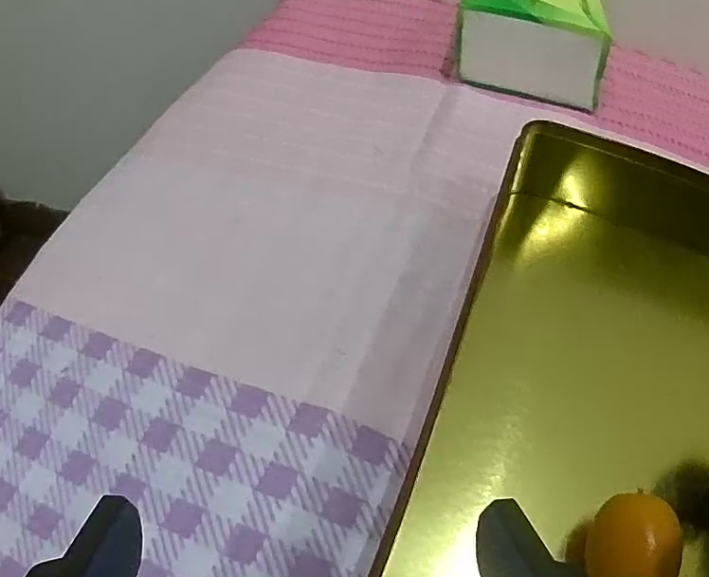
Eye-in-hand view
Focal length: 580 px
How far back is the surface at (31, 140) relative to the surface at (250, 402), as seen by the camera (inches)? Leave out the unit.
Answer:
22.8
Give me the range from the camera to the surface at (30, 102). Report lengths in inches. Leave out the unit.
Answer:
28.8
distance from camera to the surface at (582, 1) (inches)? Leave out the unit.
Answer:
13.1
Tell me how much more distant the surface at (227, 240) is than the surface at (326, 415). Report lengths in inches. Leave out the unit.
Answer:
2.3
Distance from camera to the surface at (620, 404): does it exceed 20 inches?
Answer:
nope
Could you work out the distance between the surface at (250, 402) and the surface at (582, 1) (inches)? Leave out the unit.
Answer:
12.8
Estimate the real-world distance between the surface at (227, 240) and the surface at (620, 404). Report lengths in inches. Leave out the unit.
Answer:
7.6
